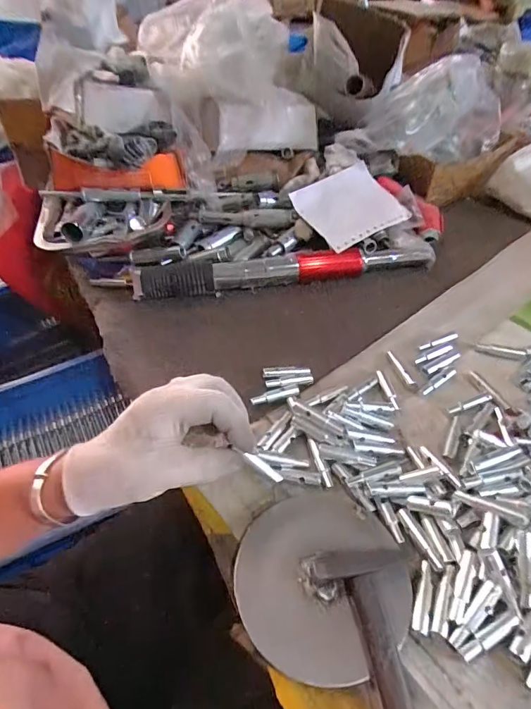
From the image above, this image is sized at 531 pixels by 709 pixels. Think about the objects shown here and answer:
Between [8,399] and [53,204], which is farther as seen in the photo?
[8,399]

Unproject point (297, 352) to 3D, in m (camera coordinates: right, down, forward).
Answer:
(0.047, -0.003, 0.621)

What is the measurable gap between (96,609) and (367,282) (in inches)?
19.92

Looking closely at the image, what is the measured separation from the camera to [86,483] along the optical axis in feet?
0.958

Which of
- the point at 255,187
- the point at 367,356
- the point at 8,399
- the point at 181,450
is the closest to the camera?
the point at 181,450

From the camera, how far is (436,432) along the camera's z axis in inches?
16.03

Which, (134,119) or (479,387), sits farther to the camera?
(134,119)

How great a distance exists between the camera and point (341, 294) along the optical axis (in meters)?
0.593

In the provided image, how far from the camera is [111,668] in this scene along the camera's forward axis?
0.412 meters

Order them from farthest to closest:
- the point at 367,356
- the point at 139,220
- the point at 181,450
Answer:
the point at 139,220, the point at 367,356, the point at 181,450

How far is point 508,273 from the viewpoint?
58.2 cm

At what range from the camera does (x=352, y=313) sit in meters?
0.611

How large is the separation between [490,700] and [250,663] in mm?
235

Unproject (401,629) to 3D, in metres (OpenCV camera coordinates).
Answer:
(0.094, 0.190, 0.293)

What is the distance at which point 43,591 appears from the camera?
449 millimetres

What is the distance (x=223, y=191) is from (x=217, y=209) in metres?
0.037

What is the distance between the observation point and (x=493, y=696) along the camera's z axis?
27.3cm

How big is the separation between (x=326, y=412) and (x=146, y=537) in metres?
0.272

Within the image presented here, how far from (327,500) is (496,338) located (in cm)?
30.2

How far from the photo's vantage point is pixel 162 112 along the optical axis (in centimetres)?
60.5

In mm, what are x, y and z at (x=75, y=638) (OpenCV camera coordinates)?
(-187, 280, 416)

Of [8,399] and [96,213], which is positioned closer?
[96,213]

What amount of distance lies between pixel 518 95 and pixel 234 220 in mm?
538
